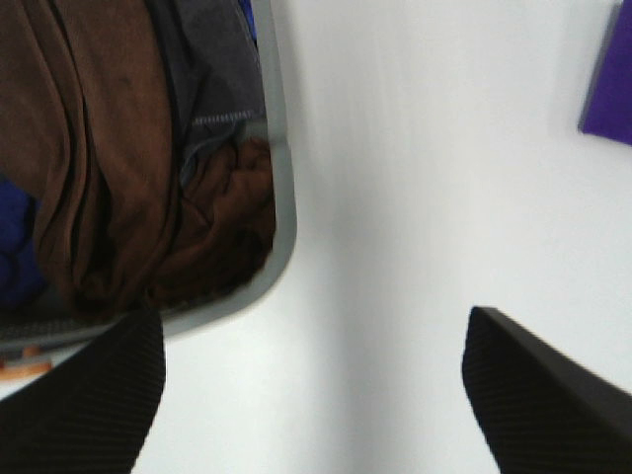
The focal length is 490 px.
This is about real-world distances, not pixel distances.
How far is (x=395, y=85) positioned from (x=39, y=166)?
29.0cm

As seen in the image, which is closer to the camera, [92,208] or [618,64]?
[92,208]

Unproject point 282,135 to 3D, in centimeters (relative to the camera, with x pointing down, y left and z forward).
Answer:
(-6.6, 2.6, 40.5)

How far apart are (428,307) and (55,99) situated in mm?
324

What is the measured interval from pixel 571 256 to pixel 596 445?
393 mm

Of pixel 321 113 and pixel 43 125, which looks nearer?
pixel 43 125

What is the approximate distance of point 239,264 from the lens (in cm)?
36.2

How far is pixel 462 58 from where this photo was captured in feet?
1.428

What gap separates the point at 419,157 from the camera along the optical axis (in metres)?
0.426

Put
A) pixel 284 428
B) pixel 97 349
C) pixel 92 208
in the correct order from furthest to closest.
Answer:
pixel 284 428
pixel 92 208
pixel 97 349

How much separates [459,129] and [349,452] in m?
0.287

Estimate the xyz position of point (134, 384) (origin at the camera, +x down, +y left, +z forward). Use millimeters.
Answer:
(35, 37, 102)

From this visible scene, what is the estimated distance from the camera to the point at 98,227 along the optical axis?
1.137 feet

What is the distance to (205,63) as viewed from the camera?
39.3cm

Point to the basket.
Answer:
(280,198)

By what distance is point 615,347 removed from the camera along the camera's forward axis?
0.414m

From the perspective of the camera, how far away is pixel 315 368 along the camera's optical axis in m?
0.406

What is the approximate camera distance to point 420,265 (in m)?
0.417
